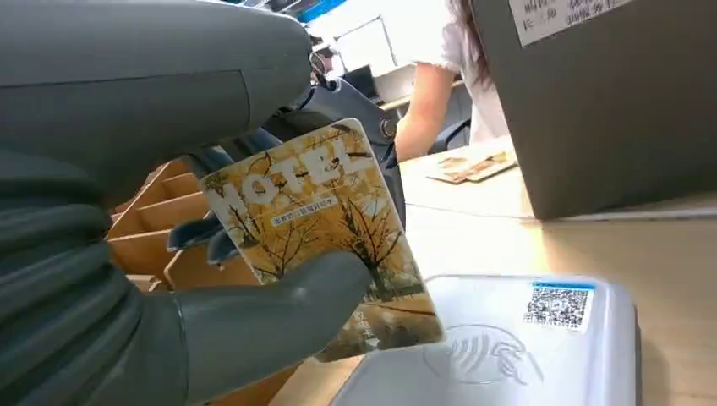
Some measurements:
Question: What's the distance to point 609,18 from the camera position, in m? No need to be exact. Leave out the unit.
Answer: 0.18

